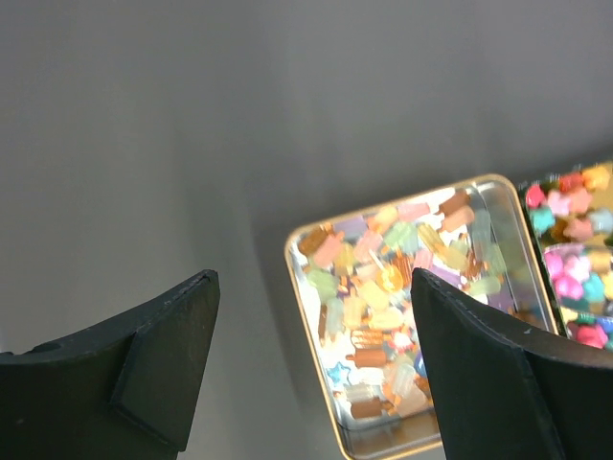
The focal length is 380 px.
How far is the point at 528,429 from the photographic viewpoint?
0.067 meters

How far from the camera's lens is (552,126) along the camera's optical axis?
338 millimetres

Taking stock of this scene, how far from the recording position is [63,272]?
1.059 feet

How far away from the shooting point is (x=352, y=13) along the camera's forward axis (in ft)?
1.104

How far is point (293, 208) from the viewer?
0.329m

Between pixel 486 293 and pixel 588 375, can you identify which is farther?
pixel 486 293

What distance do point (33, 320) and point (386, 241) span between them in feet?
1.029

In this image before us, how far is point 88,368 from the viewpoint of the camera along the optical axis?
0.065 meters

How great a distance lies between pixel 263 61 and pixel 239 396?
0.969ft

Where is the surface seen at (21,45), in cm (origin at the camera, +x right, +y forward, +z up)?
(-25.7, 32.8, 16.4)

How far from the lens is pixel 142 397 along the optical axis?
8.5 cm

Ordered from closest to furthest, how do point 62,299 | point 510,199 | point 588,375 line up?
point 588,375 → point 510,199 → point 62,299

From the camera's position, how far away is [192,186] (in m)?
0.328

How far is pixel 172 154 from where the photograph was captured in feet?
1.076

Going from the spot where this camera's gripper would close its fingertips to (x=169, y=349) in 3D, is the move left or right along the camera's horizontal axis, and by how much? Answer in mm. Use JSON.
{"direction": "left", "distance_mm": 39}

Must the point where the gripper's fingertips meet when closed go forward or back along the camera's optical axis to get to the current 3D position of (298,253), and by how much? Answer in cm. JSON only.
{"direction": "forward", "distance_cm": 17.0}

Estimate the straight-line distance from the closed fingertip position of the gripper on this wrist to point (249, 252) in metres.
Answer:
0.186

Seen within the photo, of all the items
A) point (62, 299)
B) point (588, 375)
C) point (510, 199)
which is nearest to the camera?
point (588, 375)

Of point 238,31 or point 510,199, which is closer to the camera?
point 510,199

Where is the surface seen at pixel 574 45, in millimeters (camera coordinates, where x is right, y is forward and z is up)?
(242, 341, 170)

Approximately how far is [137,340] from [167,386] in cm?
2.3

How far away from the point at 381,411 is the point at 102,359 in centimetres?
29.7

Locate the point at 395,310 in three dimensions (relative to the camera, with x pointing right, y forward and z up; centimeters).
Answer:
(7.2, 32.0, -6.8)

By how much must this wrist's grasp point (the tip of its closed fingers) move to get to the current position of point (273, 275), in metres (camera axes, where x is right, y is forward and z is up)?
(-0.034, 0.178, -0.020)

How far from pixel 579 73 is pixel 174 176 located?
0.380 m

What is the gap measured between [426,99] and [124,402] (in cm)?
33.3
